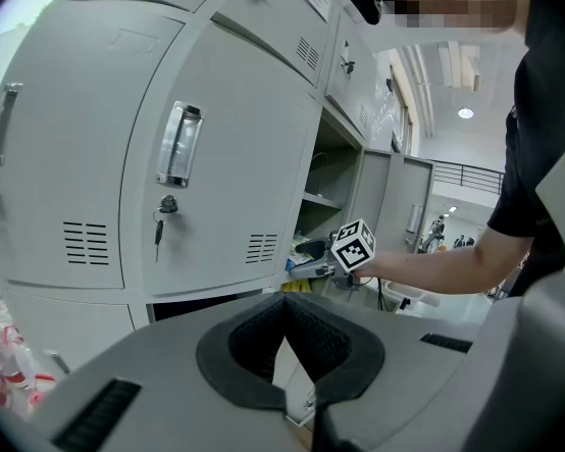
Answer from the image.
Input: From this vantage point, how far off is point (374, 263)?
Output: About 31.3 cm.
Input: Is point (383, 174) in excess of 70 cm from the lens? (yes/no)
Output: No.
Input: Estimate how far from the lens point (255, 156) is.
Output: About 24.1 cm.
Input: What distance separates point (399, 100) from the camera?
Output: About 283.4 cm.
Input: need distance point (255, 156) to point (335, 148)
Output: About 46.3 cm.
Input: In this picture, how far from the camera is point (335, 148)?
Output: About 56.9 cm.
